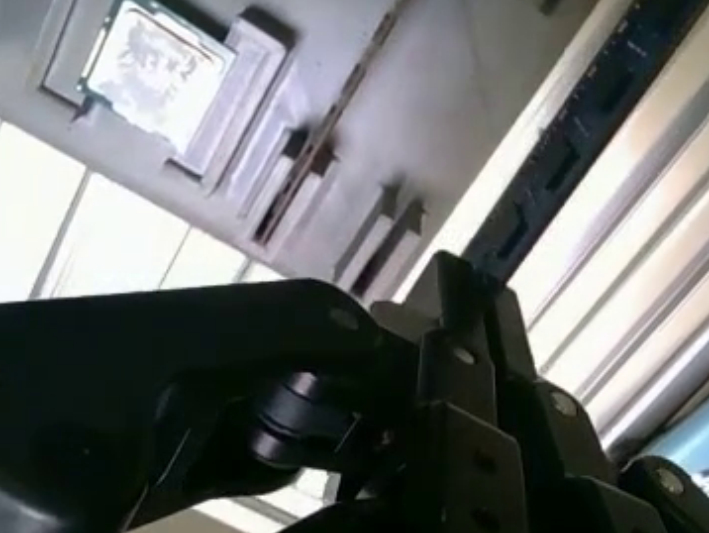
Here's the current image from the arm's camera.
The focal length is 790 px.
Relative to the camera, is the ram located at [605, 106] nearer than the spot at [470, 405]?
no
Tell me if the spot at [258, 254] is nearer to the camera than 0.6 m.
yes
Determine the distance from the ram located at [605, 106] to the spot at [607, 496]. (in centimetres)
7.8 cm
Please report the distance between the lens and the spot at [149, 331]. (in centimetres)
9.2 cm
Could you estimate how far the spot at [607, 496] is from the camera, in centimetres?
8.9 cm
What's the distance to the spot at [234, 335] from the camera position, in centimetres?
9.8 cm
